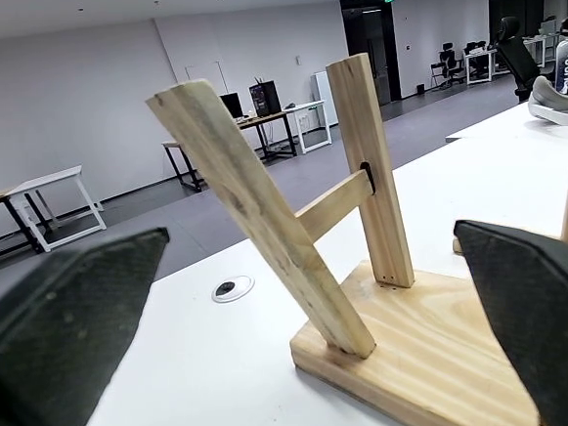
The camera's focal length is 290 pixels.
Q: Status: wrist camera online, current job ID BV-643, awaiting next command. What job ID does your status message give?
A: The current job ID is BV-643.
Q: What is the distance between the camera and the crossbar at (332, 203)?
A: 21.0 cm
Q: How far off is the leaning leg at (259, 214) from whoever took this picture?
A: 16.4 cm
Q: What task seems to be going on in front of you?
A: Assembling a wooden structure
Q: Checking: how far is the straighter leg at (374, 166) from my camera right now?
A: 23.4 cm
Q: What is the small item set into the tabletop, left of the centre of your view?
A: A round cable grommet
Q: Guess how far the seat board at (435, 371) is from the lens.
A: 19.2 cm
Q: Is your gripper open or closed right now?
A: Your gripper is open.
